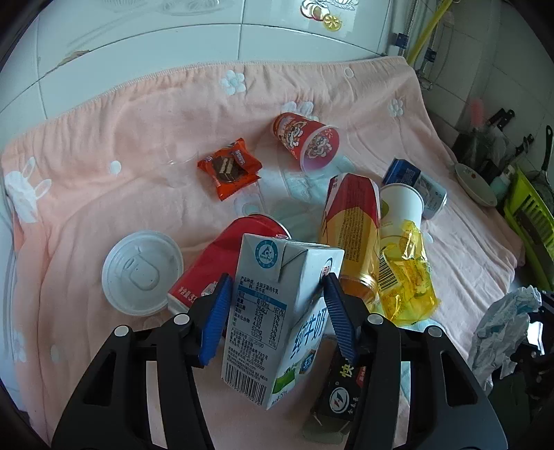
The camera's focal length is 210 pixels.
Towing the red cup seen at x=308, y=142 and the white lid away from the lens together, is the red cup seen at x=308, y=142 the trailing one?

no

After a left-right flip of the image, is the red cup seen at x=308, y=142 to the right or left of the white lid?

left

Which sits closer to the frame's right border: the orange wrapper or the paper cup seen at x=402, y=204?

the paper cup

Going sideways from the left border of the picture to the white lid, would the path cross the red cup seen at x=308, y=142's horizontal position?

no

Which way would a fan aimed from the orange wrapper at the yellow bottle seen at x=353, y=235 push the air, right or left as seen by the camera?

right

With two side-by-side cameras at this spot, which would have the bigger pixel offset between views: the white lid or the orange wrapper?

the white lid

